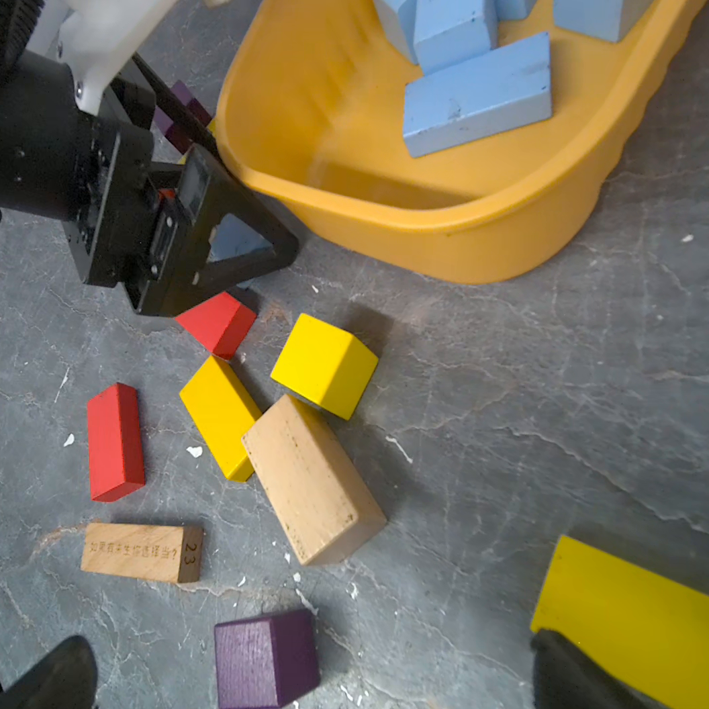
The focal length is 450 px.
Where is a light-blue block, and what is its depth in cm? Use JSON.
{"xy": [484, 96], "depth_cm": 19.0}
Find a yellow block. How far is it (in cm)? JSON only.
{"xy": [703, 656], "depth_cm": 12.0}
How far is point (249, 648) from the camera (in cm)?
17.0
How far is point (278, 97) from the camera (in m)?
0.222
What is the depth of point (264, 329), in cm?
24.3
